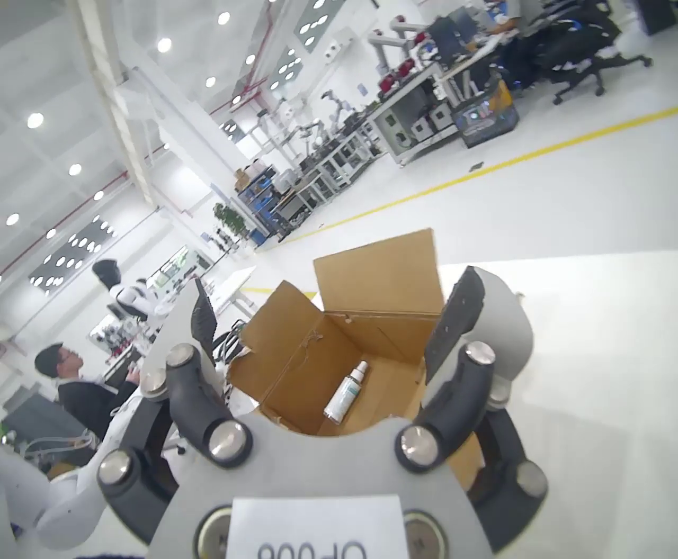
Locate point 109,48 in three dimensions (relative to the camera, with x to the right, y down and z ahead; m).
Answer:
(-4.122, -4.135, 4.280)

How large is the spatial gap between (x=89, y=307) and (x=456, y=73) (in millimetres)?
9261

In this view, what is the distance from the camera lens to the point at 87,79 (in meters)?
5.026

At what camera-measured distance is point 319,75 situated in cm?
644.5

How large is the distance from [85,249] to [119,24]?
561.0 centimetres

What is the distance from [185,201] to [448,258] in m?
8.103

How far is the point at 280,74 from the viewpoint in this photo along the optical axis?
7.187m

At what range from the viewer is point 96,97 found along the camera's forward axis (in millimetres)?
5456

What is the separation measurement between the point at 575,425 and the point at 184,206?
894.8 centimetres

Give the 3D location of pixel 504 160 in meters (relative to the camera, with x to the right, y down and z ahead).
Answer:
(1.407, -0.872, 1.966)

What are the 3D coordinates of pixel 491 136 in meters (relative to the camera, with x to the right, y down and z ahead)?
(1.587, -1.300, 2.389)

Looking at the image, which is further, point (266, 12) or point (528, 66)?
point (266, 12)

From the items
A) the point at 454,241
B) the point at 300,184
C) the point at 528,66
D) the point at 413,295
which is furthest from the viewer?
the point at 300,184

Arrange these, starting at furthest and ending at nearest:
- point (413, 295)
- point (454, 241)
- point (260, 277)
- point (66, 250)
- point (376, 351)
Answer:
1. point (66, 250)
2. point (260, 277)
3. point (454, 241)
4. point (376, 351)
5. point (413, 295)

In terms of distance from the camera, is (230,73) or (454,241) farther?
(230,73)

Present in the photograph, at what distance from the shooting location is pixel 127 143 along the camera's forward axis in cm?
629.9

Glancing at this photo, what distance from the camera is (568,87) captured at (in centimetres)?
197.4

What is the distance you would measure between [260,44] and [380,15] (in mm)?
3776

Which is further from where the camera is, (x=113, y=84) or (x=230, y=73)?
(x=230, y=73)

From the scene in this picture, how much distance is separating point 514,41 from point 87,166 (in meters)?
9.485

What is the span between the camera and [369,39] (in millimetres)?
3057

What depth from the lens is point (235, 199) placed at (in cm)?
644.4

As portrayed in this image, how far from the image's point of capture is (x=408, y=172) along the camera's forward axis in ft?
11.061
